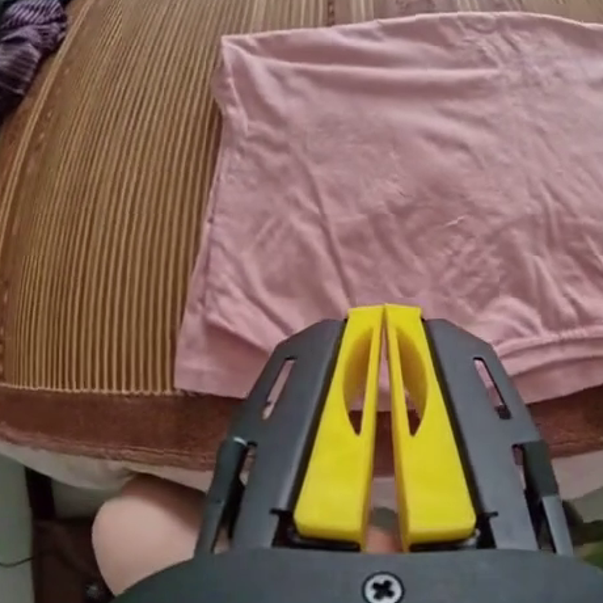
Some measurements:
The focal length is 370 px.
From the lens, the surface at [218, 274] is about 56 centimetres away.
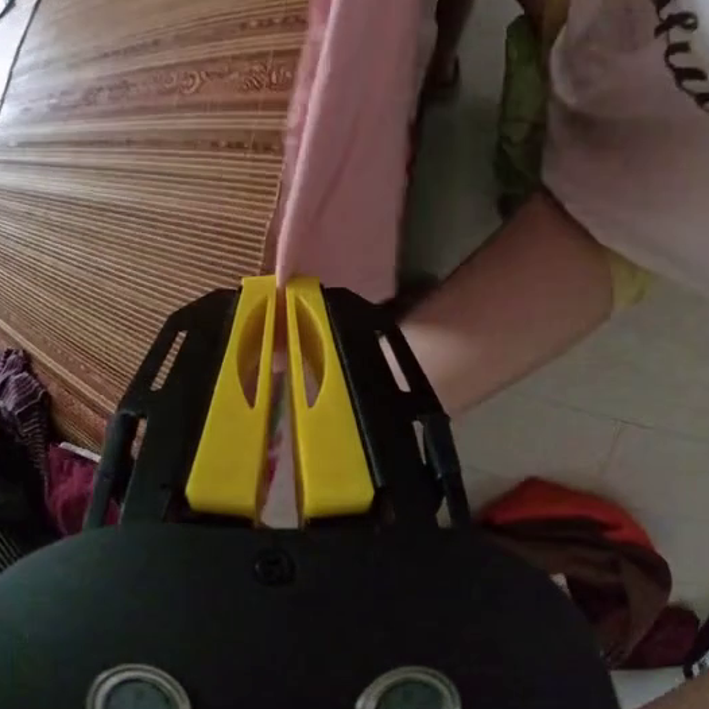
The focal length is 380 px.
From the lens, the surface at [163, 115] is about 87 centimetres away.
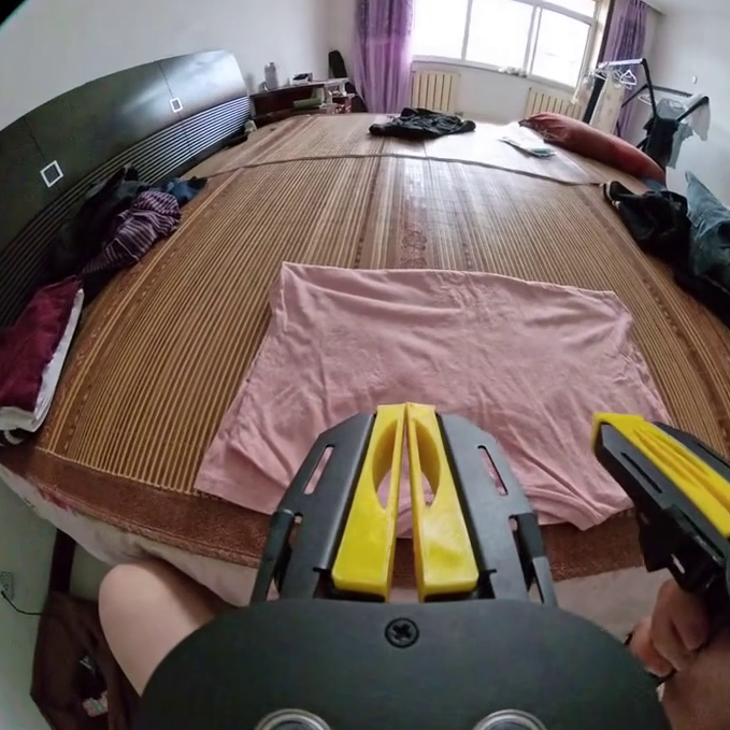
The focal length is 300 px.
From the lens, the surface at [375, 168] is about 143 centimetres away.
